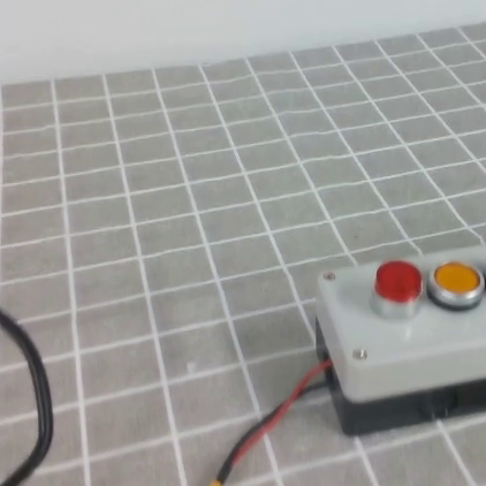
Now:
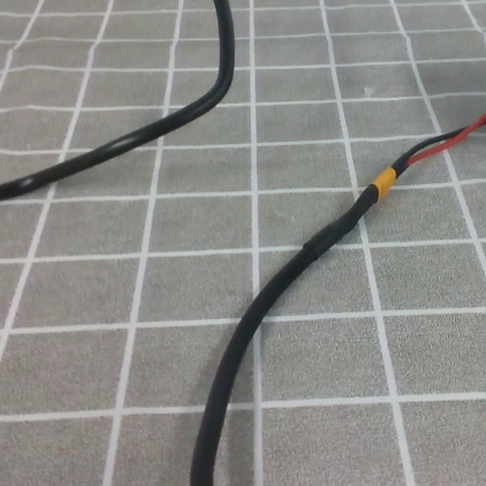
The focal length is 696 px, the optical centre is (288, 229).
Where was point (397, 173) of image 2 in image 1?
[222, 482]
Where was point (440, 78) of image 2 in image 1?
[254, 335]
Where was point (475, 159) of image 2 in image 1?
[291, 439]
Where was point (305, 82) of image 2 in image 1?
[131, 363]
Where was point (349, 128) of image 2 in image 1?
[176, 419]
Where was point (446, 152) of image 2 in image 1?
[266, 436]
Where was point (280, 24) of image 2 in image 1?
[100, 287]
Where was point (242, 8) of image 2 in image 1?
[61, 271]
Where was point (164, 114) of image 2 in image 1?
out of view
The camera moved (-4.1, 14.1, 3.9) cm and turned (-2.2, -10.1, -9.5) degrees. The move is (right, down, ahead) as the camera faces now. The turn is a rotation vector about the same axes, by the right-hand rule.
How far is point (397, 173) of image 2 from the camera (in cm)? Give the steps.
Match in image 1: (222, 482)
Lens distortion: small
Corrected for the turn = (222, 482) rotated by (2.2, 10.1, 9.5) degrees = (307, 447)
Shift in y = 447 − 173 = 274 px
Pixels from centre = 447 − 229 = 218 px
Depth = (focal length × move down − pixels from centre × move ahead) / shift = (696 × 14.1 − 218 × 3.9) / 274 = (9813.6 − 850.2) / 274 = 8963.4 / 274 = 32.7 cm
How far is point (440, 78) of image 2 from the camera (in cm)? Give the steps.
Match in image 1: (254, 335)
Lens distortion: small
Corrected for the turn = (254, 335) rotated by (2.2, 10.1, 9.5) degrees = (362, 311)
Shift in y = 311 − 78 = 233 px
Pixels from centre = 311 − 229 = 82 px
Depth = (focal length × move down − pixels from centre × move ahead) / shift = (696 × 14.1 − 82 × 3.9) / 233 = (9813.6 − 319.8) / 233 = 9493.8 / 233 = 40.7 cm
